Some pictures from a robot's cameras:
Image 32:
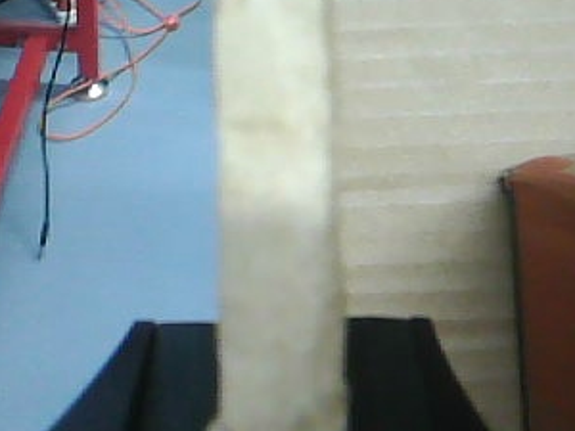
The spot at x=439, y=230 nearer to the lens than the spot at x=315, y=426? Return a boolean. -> False
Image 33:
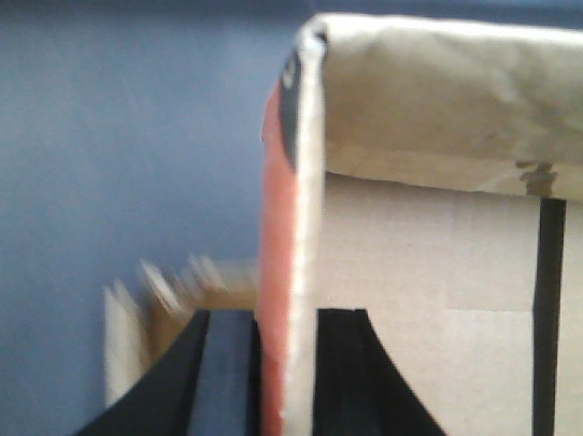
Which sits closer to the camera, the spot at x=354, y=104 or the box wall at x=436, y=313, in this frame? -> spot at x=354, y=104
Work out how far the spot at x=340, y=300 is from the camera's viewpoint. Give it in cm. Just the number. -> 20.3
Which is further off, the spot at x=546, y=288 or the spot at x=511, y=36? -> spot at x=546, y=288
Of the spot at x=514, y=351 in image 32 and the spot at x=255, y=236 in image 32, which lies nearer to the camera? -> spot at x=255, y=236 in image 32
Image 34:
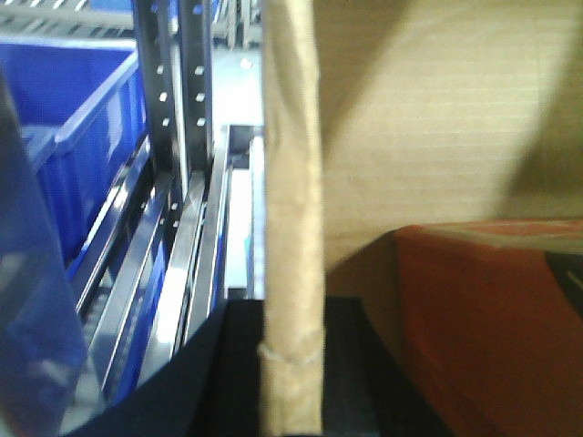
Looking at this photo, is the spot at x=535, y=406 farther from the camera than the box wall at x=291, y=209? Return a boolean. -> True
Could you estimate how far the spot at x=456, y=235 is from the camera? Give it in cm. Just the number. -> 19.9
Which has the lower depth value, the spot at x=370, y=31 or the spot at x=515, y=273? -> spot at x=515, y=273
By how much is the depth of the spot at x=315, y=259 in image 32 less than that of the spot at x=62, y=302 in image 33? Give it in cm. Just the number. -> 42.4
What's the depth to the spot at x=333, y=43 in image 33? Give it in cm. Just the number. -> 9.6
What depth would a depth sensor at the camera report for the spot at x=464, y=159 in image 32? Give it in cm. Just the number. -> 25.5
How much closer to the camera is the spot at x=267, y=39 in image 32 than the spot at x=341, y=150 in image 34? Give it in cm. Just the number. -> 17.3
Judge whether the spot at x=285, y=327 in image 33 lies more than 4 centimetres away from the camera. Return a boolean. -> True
